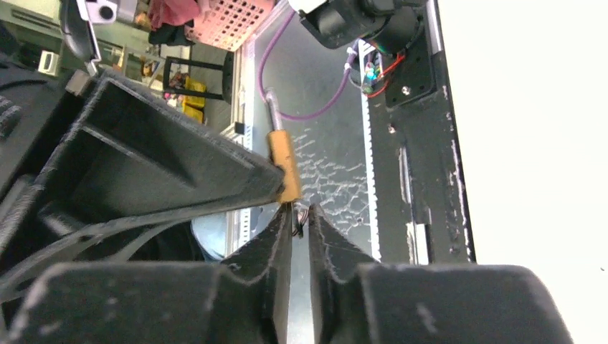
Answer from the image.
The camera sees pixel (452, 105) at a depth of 14.2 inches.
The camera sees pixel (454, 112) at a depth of 14.0 inches.
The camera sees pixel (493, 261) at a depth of 11.9 inches.
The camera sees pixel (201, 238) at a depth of 36.9 inches.
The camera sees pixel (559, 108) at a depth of 10.9 inches.
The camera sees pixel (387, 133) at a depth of 16.6 inches.
